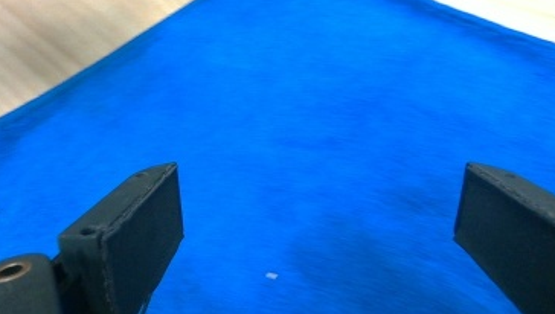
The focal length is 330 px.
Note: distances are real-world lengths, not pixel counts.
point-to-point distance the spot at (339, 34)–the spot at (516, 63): 10 centimeters
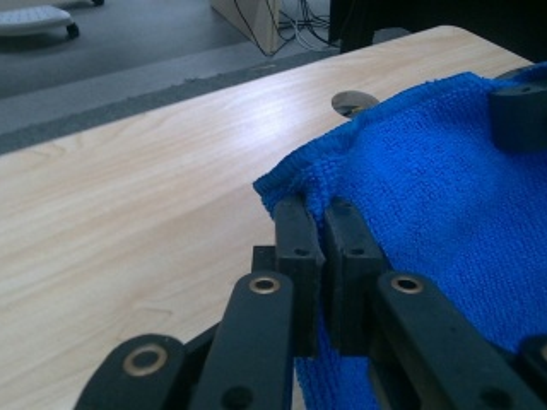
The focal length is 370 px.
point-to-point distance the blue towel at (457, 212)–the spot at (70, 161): 28 centimeters
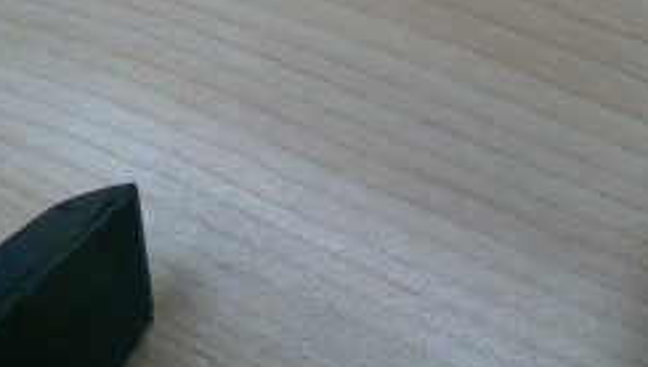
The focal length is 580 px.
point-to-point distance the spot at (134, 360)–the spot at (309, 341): 3 centimeters
